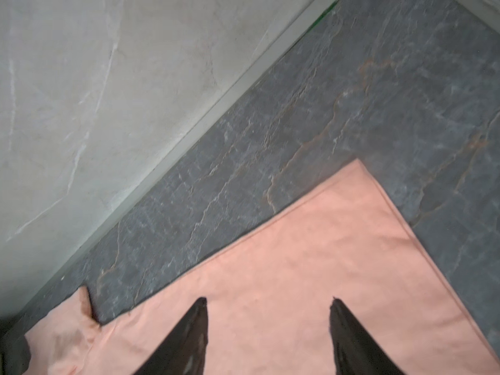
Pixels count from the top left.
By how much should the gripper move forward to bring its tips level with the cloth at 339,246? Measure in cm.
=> Approx. 7.8 cm.
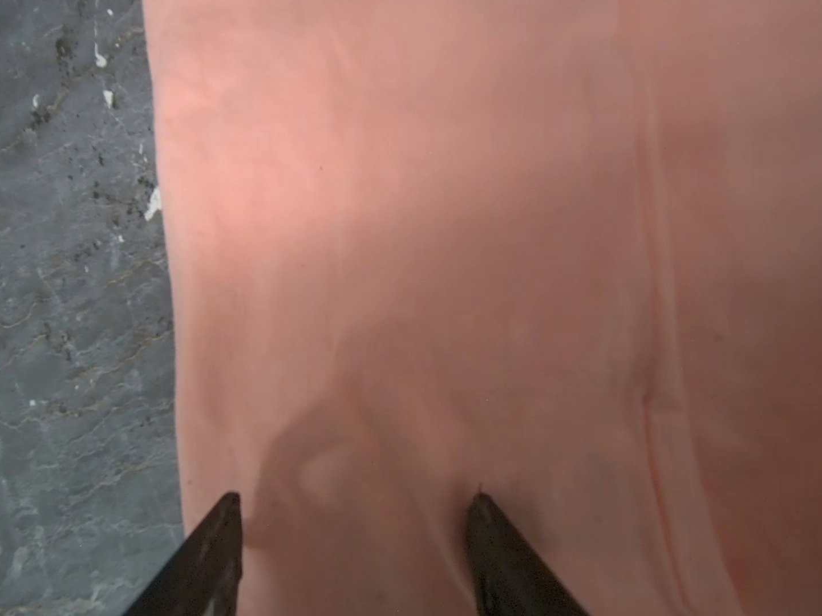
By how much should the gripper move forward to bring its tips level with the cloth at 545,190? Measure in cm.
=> Approx. 3.2 cm.
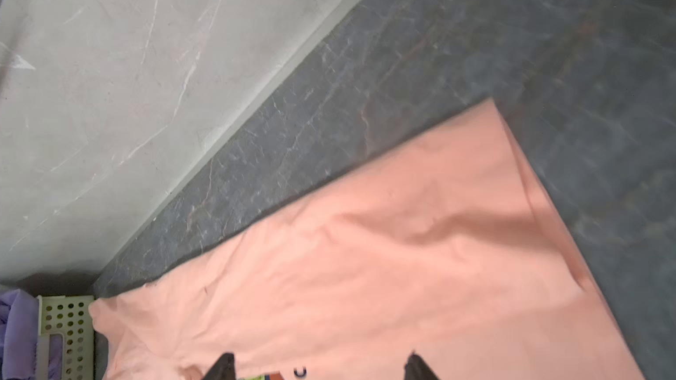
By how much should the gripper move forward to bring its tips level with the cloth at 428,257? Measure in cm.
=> Approx. 12.7 cm.
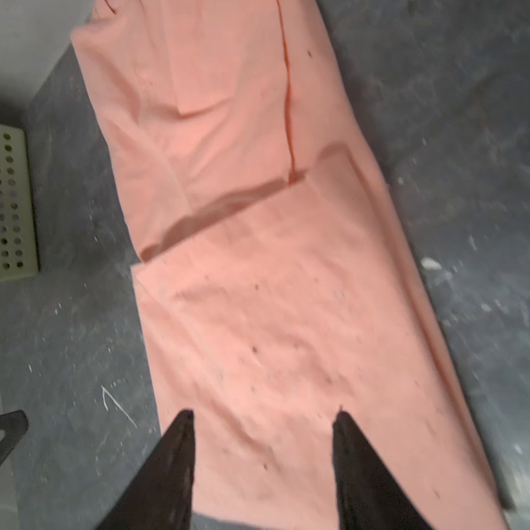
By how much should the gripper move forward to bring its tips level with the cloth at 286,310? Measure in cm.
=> Approx. 10.9 cm.
